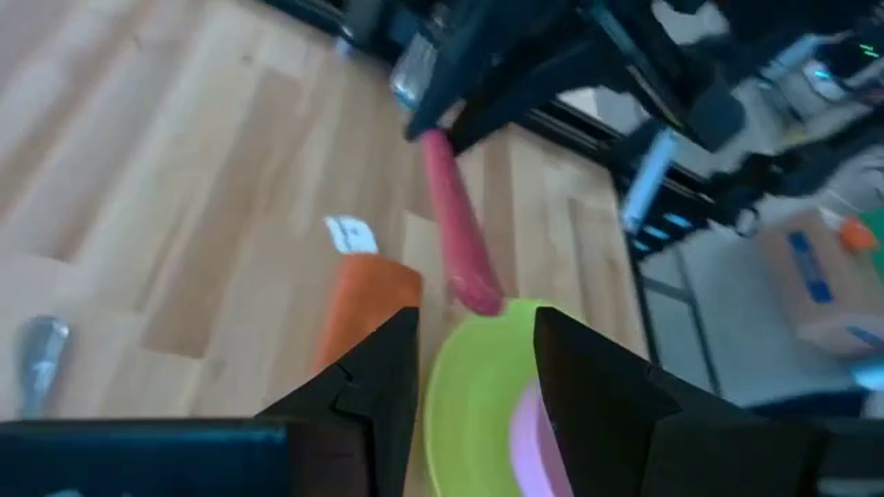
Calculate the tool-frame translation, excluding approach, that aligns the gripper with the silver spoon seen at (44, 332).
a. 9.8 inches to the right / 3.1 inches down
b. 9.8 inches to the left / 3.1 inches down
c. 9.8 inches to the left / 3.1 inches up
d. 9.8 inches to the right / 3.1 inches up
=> b
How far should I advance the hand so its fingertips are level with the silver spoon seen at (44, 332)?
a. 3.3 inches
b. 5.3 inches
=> b
